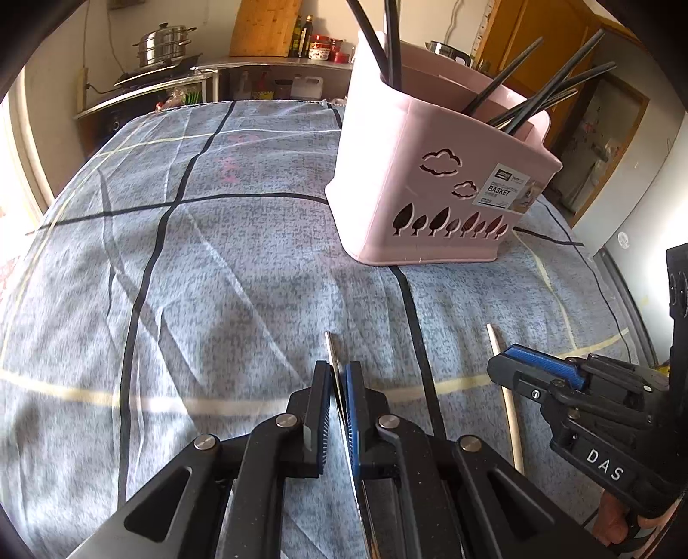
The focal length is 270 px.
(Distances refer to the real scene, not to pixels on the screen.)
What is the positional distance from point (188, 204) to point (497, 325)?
250 millimetres

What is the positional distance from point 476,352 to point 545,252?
199 millimetres

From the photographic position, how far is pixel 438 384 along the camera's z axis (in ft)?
0.44

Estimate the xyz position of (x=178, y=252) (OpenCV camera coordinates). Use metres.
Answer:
(-0.106, -0.032, 0.147)

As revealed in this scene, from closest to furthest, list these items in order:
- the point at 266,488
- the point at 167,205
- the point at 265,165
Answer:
the point at 266,488 → the point at 167,205 → the point at 265,165

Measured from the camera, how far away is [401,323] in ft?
0.49

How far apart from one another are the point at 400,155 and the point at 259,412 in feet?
0.46

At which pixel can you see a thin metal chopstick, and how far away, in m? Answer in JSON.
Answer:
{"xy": [331, 352], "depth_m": 0.131}

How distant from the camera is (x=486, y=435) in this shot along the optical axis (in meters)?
0.12

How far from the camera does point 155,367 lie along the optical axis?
0.11m

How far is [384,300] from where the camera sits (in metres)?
0.16

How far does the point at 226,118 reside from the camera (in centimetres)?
28.3

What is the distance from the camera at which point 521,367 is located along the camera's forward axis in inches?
4.72

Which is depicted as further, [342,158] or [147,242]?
[342,158]

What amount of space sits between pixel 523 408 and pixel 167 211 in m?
0.29

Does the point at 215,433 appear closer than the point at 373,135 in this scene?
Yes

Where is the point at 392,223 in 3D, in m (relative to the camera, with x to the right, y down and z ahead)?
(0.031, -0.047, 0.154)

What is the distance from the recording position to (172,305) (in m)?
0.13
